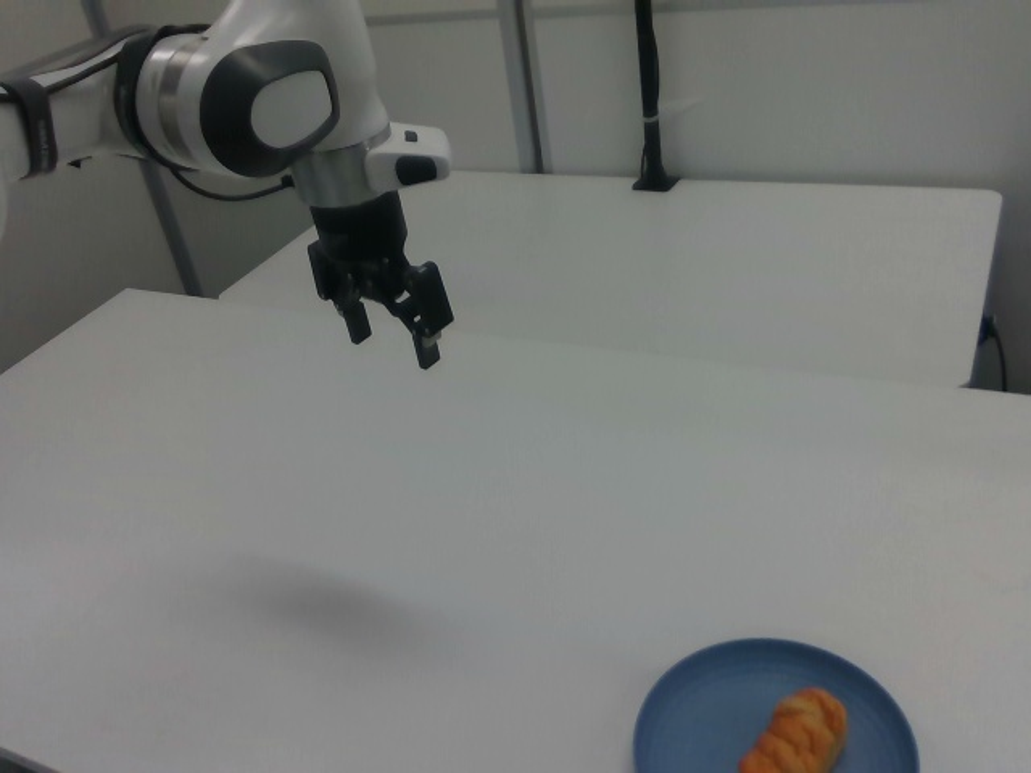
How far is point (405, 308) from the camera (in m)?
0.850
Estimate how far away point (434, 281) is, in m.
0.828
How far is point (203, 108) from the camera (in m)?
0.654
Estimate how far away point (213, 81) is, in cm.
65.2
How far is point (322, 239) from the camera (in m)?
0.823
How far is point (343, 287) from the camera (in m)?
0.880
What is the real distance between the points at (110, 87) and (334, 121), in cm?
16.0
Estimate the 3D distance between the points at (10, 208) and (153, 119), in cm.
15.4
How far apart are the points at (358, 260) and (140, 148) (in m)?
0.187
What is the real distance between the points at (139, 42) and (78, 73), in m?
0.049
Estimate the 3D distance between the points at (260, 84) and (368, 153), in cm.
12.2
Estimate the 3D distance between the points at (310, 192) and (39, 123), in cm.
20.0
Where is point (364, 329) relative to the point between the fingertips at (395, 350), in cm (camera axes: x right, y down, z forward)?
-3.2, -2.1, 2.2
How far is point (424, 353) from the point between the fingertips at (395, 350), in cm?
5.3
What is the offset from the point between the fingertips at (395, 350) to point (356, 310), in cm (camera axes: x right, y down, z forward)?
-3.7, -3.8, 0.7
